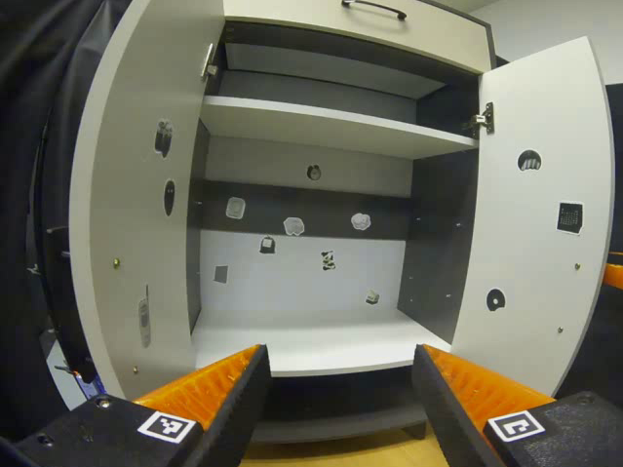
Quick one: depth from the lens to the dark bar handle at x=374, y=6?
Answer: The distance between the lens and the dark bar handle at x=374, y=6 is 0.364 meters.
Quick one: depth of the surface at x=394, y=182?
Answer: The distance between the lens and the surface at x=394, y=182 is 0.720 meters.
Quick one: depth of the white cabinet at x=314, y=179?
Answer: The distance between the lens and the white cabinet at x=314, y=179 is 0.684 meters.
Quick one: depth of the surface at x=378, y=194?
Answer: The distance between the lens and the surface at x=378, y=194 is 0.715 meters.
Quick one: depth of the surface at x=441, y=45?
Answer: The distance between the lens and the surface at x=441, y=45 is 0.400 meters.
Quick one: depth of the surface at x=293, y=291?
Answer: The distance between the lens and the surface at x=293, y=291 is 0.701 meters.
